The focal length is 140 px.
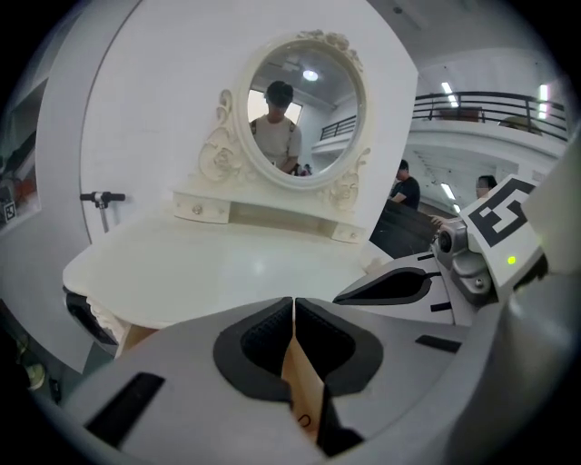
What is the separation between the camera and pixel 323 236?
1.796 feet

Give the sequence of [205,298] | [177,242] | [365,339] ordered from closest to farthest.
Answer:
[365,339] < [205,298] < [177,242]

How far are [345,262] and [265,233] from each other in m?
0.264

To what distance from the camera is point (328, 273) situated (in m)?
0.321

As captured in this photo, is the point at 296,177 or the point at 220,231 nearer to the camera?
the point at 220,231

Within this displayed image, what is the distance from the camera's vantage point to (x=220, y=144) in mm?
380

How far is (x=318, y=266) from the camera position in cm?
34.0

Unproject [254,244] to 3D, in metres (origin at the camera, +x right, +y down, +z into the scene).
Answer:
(-0.098, 0.040, 0.351)

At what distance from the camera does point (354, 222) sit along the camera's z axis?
0.523m

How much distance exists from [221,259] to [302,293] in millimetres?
177

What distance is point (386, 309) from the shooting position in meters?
0.085

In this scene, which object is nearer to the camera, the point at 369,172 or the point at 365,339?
the point at 365,339

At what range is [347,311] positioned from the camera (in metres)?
0.078

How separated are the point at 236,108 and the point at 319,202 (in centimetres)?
46.7

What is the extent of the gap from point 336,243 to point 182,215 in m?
0.534

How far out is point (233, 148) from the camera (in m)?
0.399

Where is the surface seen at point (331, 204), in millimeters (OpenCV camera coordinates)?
(179, -112, 600)

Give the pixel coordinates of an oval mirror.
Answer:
(304, 109)
